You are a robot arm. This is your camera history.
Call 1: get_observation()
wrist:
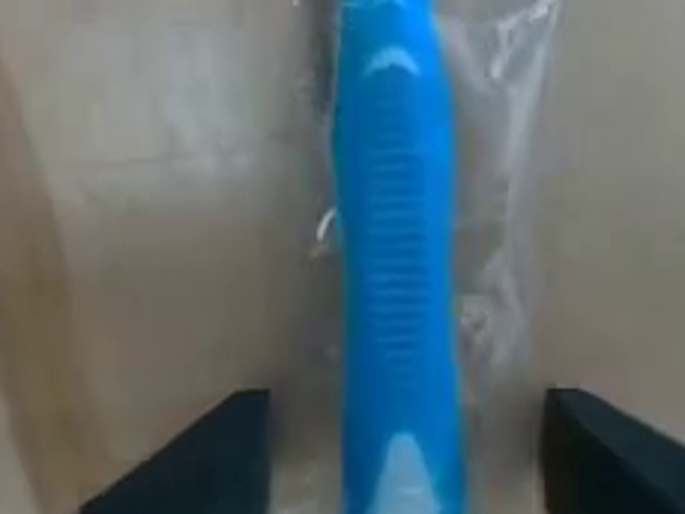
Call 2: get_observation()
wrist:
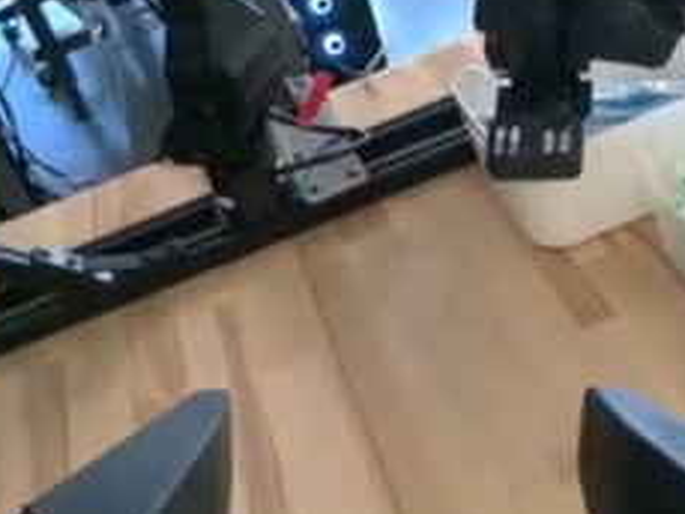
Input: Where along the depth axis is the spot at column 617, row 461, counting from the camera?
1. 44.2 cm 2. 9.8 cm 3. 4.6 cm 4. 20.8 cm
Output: 2
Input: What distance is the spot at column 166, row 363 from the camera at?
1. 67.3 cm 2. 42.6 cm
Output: 1
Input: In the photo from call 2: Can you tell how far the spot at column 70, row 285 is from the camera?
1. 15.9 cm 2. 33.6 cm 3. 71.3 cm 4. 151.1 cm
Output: 3
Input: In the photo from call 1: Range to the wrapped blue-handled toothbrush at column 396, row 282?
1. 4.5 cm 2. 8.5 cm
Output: 2
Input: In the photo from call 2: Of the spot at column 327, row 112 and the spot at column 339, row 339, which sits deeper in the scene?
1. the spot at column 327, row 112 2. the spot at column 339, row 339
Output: 1
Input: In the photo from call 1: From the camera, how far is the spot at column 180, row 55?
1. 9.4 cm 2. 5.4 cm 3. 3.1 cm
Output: 1
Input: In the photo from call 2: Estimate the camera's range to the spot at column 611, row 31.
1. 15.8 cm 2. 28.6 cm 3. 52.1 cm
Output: 3
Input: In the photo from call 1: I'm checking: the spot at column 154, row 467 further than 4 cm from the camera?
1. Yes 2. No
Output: 1
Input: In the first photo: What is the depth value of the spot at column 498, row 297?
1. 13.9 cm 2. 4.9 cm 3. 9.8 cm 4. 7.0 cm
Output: 3
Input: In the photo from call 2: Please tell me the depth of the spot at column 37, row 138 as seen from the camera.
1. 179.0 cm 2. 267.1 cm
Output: 2
